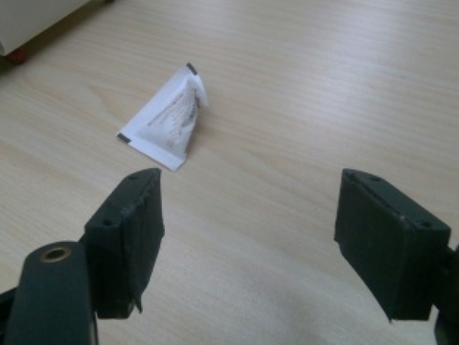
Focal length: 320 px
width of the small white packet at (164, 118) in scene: 5.5 cm
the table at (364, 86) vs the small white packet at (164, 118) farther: the table
